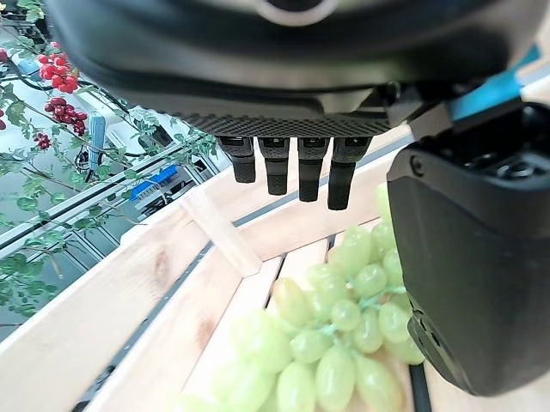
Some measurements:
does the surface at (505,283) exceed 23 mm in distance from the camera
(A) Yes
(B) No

A

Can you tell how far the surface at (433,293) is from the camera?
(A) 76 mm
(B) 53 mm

A

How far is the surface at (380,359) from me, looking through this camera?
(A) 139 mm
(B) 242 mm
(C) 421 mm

A

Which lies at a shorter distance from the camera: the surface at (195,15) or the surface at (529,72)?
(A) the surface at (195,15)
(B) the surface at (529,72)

A

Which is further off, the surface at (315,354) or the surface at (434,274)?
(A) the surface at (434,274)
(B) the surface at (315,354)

B

